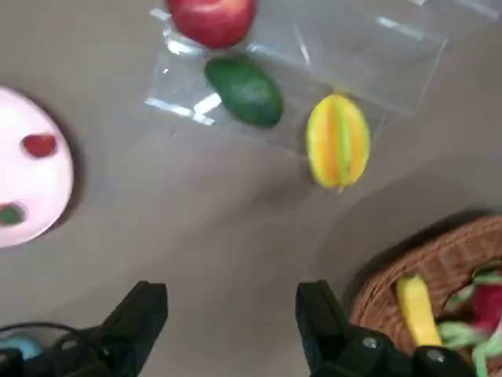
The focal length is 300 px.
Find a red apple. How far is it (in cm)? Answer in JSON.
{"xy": [211, 19], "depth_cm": 22.6}
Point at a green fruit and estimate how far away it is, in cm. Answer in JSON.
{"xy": [245, 91], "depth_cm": 31.4}
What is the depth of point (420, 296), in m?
0.406
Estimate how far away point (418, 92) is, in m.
0.408
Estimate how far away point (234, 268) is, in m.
0.446
